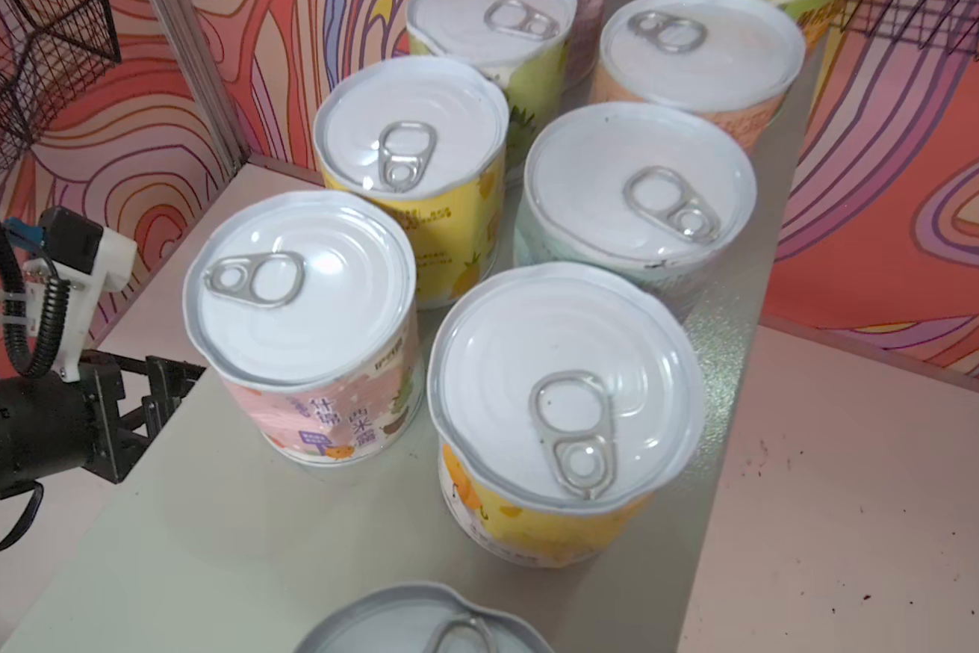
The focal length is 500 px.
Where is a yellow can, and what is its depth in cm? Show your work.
Position in the image: (409, 129)
Edges: (379, 205), (508, 109)
Span in the image = √((508 − 379)² + (205 − 109)²) = 161 px
True span ≈ 6.3 cm
Depth = focal length × true span ÷ span in the image = 500 × 6.3 ÷ 161 = 19.6 cm
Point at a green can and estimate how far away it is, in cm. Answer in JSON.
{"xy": [493, 11], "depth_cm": 22.2}
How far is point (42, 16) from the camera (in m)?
0.536
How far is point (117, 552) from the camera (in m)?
0.192
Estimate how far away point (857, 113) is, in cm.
45.6
